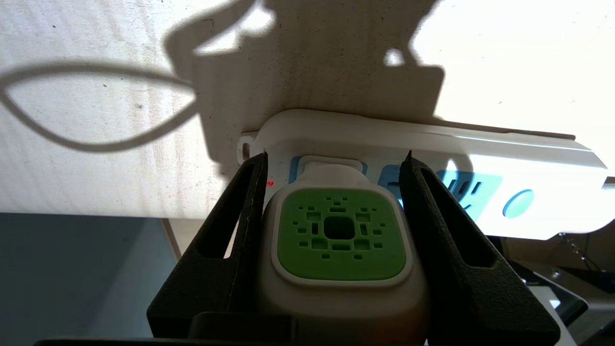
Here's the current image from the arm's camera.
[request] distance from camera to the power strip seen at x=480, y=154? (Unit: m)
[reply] Somewhere near 0.146 metres.
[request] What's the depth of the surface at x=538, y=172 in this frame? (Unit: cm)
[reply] Close to 15.8 centimetres.
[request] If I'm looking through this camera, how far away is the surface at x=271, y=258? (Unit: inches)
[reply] About 3.0 inches.
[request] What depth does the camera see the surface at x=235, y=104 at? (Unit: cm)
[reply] The depth is 15.6 centimetres.
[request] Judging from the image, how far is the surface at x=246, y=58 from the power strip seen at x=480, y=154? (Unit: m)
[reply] About 0.118 metres apart.
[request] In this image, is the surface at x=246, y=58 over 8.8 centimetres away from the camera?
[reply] yes
